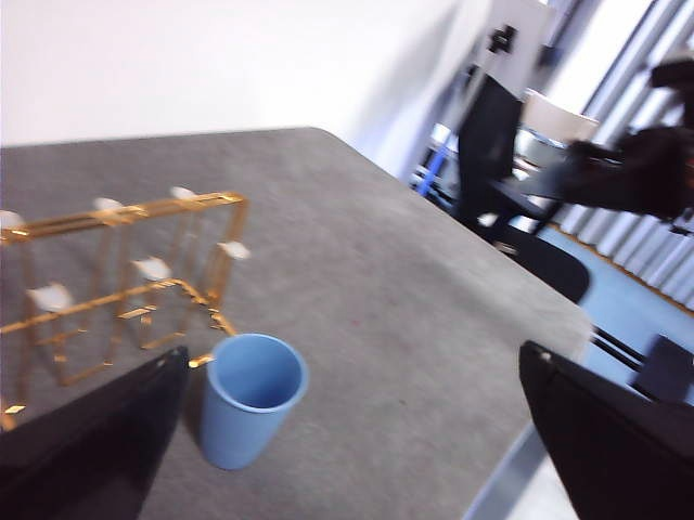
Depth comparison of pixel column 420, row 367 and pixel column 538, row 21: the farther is pixel column 538, row 21.
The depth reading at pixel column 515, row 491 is 55.2 centimeters.
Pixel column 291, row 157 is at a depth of 101.1 centimeters.
